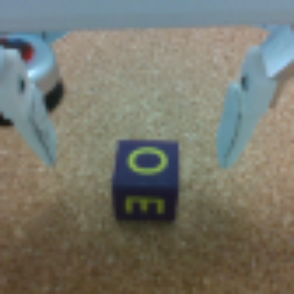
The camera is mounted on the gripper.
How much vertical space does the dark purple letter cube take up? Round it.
4 cm.
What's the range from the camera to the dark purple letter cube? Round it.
20 cm.
